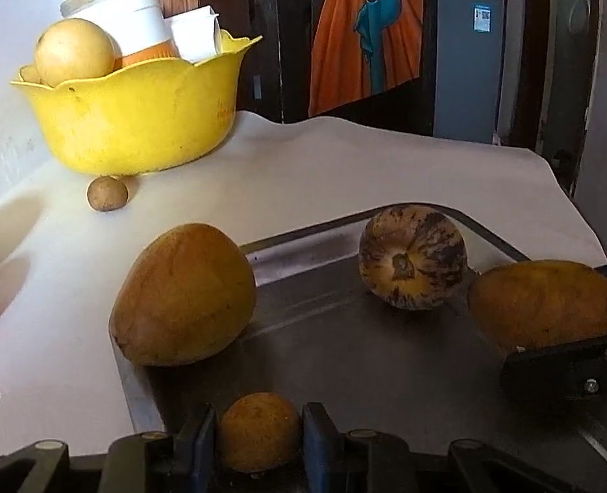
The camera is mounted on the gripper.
<question>I want to know how far the small round brownish-orange fruit at (258, 430) is from the camera. Measure in cm. Answer in JSON.</question>
<answer>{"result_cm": 13.3}</answer>
<question>how much further back is pixel (163, 134) compared to pixel (389, 286)
Measure in cm. Answer in JSON.</question>
<answer>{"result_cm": 13.4}</answer>
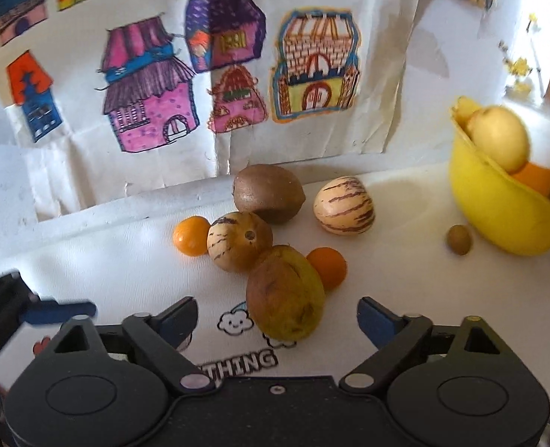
<question>I want to know how far the large brown-green pear at (285, 294) is from the camera. Measure in cm. Answer in JSON.</question>
<answer>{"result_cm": 15.8}</answer>
